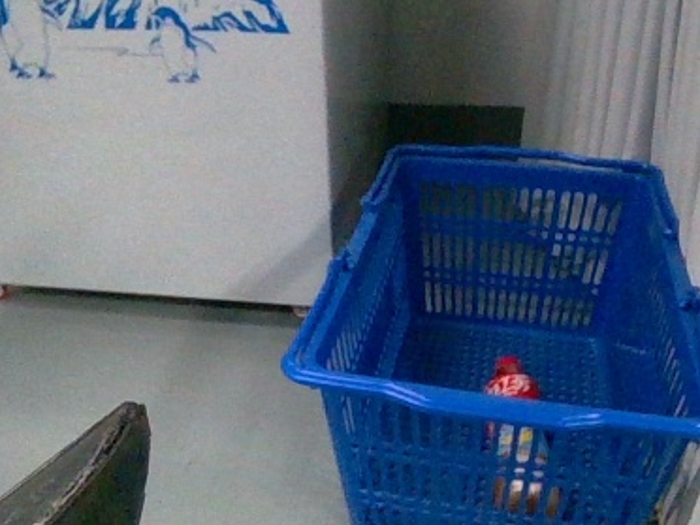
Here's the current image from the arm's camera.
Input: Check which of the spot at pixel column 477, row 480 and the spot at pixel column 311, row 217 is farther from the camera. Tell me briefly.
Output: My answer is the spot at pixel column 311, row 217.
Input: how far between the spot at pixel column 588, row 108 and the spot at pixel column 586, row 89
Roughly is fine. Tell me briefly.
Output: Roughly 1 in in a straight line.
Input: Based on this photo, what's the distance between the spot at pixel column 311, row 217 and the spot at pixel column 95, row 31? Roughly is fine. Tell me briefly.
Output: It's about 12 in.
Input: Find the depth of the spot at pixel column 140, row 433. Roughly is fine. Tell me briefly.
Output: Maybe 4 in.
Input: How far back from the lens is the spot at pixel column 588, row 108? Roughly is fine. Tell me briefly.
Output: I'd say 36 in.
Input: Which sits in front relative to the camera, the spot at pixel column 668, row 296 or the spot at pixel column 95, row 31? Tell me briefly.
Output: The spot at pixel column 668, row 296 is closer to the camera.
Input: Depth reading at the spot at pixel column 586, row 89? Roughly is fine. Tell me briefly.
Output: About 36 in from the camera.
